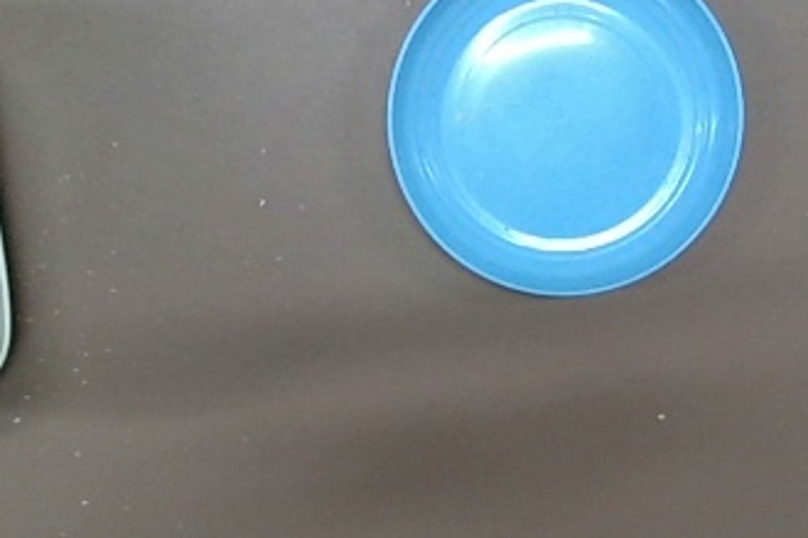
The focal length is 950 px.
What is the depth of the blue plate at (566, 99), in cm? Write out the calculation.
Actual span ≈ 19.8 cm
Edges: (389, 116), (742, 116)
Span in the image = 742 − 389 = 353 px
Distance from the camera = focal length × actual span / span in the image = 950 × 19.8 / 353 = 53.3 cm
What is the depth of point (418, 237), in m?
0.558
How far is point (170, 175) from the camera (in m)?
0.550
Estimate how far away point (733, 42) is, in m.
0.549
